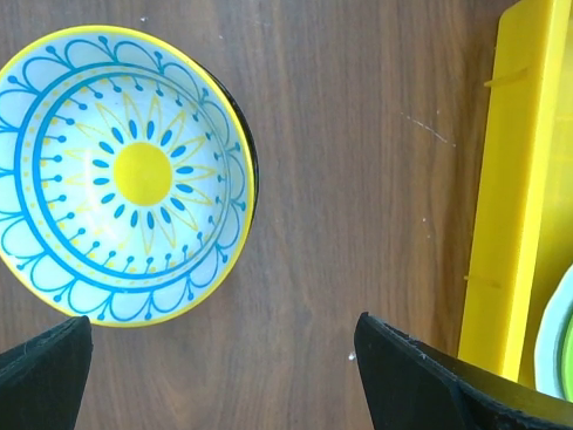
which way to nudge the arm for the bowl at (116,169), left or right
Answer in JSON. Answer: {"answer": "left"}
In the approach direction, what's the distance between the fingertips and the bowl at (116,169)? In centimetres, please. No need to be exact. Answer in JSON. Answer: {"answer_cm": 10}
